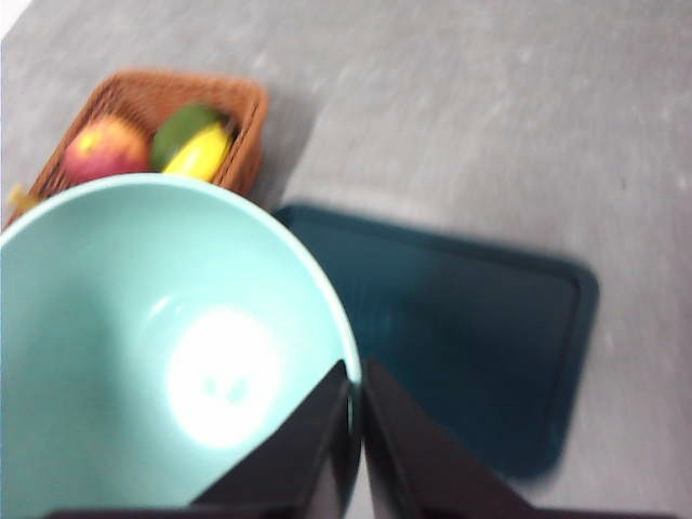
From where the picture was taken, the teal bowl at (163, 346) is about 0.166 meters away.
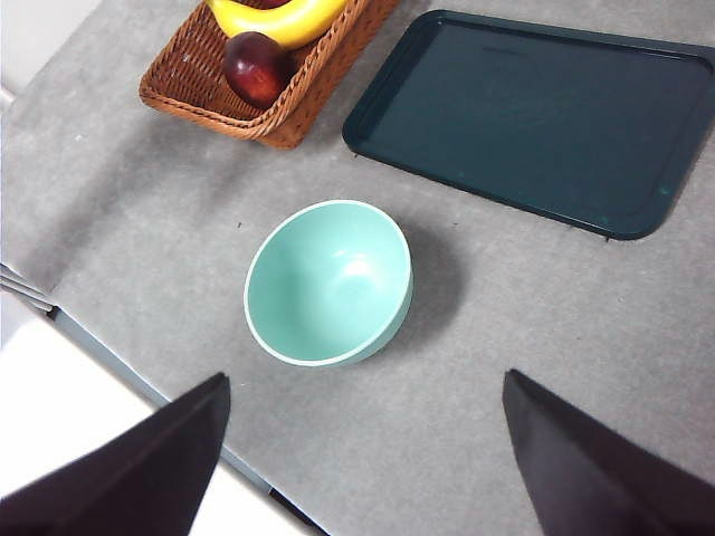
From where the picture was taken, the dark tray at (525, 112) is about 0.395 meters away.
